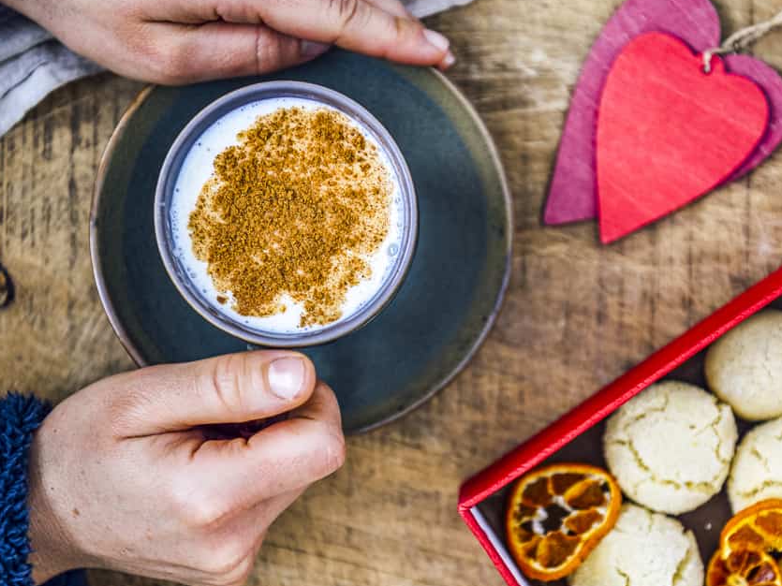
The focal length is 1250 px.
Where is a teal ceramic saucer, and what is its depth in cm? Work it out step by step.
Position in the image: (431, 280)
Edge pixels: (90, 226), (509, 249)
Size in pixels = sqrt((509 - 90)^2 + (249 - 226)^2) = 420 px
Physical size ≈ 15.1 cm
Depth = focal length * physical size / size in pixels = 1250 * 15.1 / 420 = 44.9 cm
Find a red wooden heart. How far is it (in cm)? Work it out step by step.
Position in the image: (669, 132)
Edge pixels: (601, 240), (716, 57)
Size in pixels = sqrt((716 - 601)^2 + (240 - 57)^2) = 216 px
Physical size ≈ 8.2 cm
Depth = focal length * physical size / size in pixels = 1250 * 8.2 / 216 = 47.5 cm
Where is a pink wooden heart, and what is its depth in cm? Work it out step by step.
Position in the image: (612, 37)
Edge pixels: (543, 212), (718, 26)
Size in pixels = sqrt((718 - 543)^2 + (212 - 26)^2) = 255 px
Physical size ≈ 9.8 cm
Depth = focal length * physical size / size in pixels = 1250 * 9.8 / 255 = 48.0 cm
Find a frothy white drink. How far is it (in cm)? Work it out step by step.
Position in the image: (205, 172)
Edge pixels: (183, 161), (376, 293)
Size in pixels = sqrt((376 - 183)^2 + (293 - 161)^2) = 234 px
Physical size ≈ 8.0 cm
Depth = focal length * physical size / size in pixels = 1250 * 8.0 / 234 = 42.7 cm
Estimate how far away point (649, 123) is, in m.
0.475
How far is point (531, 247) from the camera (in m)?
0.482
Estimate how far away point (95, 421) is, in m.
0.426
